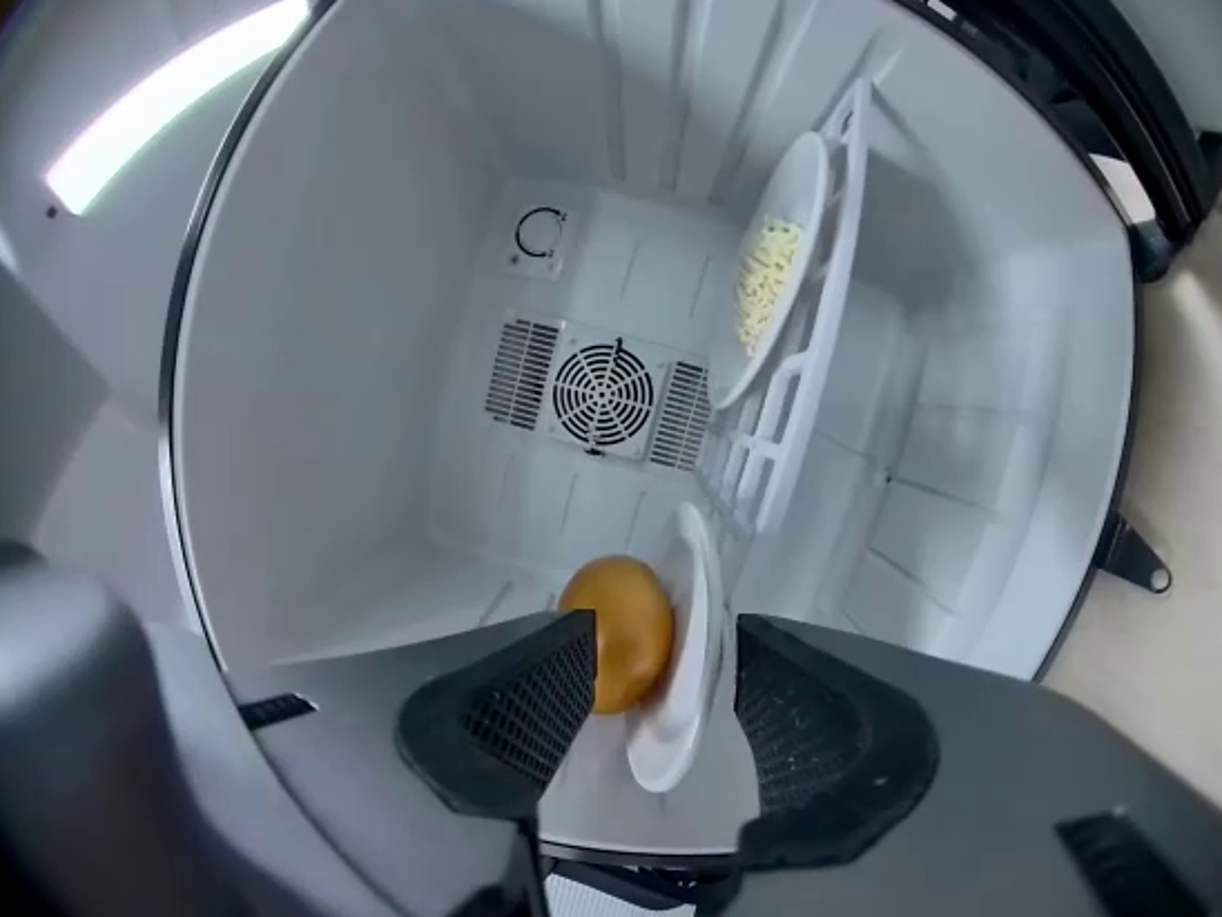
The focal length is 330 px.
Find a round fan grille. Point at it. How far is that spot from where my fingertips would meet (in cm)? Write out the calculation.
Where the fingertips would meet: pixel (640, 615), depth ≈ 10.7 cm
Round fan grille: pixel (600, 384), depth ≈ 25.1 cm
Ahead = object depth − fingertip depth = 25.1 − 10.7 = 14.4 cm
Right of the fingertips ≈ -3.9 cm
Down from the fingertips ≈ -10.9 cm
Distance = √(ahead² + right² + down²) = √(14.4² + (-3.9)² + (-10.9)²) = 18.5 cm
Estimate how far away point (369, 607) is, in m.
0.169
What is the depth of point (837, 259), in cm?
9.9
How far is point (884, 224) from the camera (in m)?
0.175
